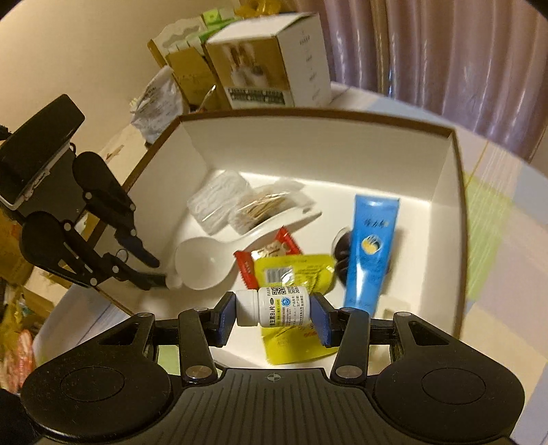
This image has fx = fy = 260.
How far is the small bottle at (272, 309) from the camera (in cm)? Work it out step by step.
Physical size ≈ 2.2 cm
Edge pixels: (271, 287), (273, 327)
Apparent size = √((273 - 271)² + (327 - 287)²) = 40 px
Depth = focal length × physical size / apparent size = 260 × 2.2 / 40 = 14.3 cm
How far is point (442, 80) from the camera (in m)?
0.866
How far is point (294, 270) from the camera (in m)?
0.252
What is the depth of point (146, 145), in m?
0.983
